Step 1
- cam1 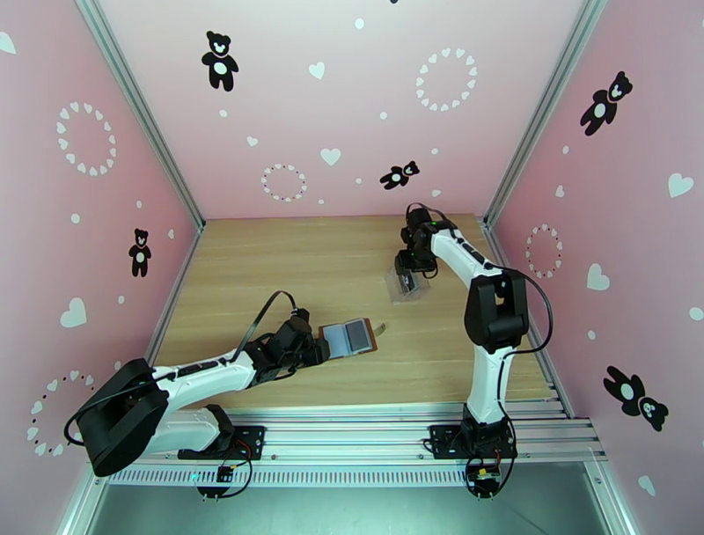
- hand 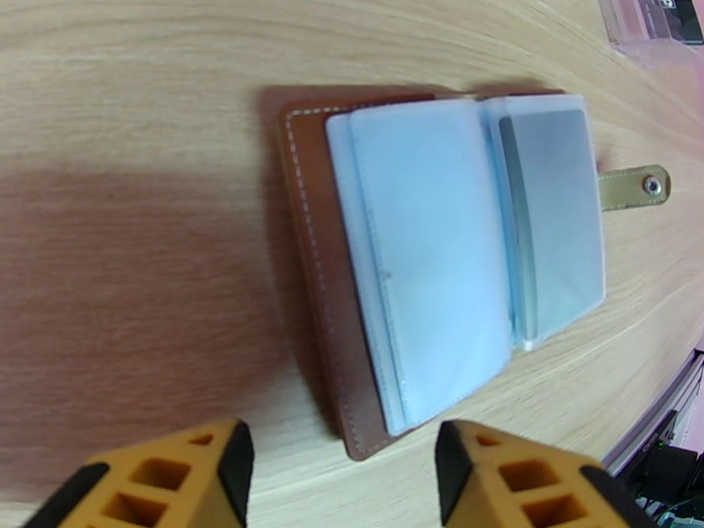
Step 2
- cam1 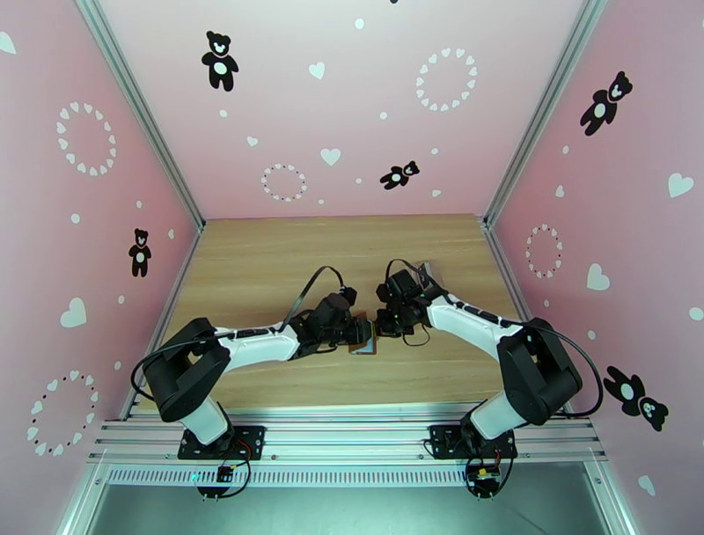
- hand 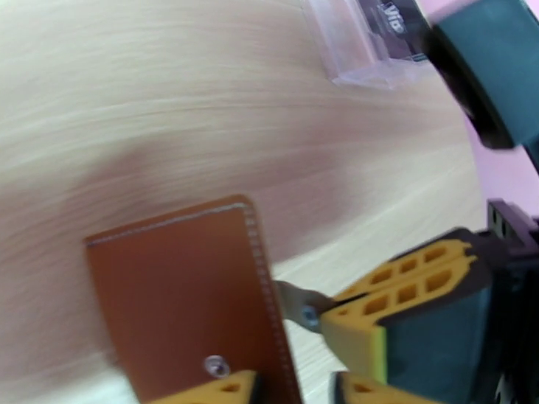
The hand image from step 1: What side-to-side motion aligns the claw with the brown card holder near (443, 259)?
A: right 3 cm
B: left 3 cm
A
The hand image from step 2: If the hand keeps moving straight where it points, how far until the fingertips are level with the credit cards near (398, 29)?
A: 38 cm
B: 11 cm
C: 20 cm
C
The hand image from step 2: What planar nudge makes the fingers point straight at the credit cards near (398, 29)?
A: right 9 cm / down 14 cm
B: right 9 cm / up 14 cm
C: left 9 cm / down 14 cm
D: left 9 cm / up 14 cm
B
